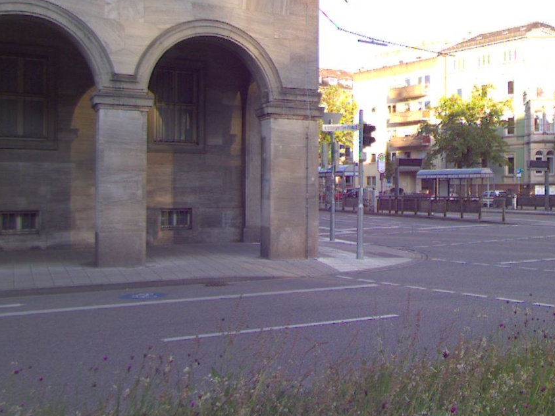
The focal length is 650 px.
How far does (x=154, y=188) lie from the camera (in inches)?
691

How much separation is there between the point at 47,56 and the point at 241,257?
680 cm

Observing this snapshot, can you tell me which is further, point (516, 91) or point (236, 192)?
point (516, 91)

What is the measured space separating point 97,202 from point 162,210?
4241 millimetres

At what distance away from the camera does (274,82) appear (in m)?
14.8

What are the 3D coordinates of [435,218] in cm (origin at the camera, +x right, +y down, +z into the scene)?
(739, 52, 2970)

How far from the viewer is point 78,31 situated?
44.0ft

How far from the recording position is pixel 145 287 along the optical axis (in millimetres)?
11471

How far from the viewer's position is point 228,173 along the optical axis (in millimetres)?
18218

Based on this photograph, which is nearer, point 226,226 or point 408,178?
point 226,226

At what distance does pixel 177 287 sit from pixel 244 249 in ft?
14.2

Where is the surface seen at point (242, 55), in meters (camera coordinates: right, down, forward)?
(-0.78, -3.37, 15.08)

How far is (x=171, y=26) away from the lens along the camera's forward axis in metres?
14.0

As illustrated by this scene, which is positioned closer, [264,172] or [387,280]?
[387,280]

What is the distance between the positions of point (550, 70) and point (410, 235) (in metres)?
46.5

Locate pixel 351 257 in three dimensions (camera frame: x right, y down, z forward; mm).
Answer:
(1728, 1104, 14985)

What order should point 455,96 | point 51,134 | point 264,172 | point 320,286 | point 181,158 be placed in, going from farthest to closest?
point 455,96
point 181,158
point 51,134
point 264,172
point 320,286

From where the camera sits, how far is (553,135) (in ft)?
187

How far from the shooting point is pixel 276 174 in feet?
49.3

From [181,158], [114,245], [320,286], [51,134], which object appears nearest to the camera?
[320,286]

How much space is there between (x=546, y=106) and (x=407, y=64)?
18.5 m

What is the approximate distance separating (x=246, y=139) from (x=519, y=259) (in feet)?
26.1

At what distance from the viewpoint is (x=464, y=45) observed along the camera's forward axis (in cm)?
6639
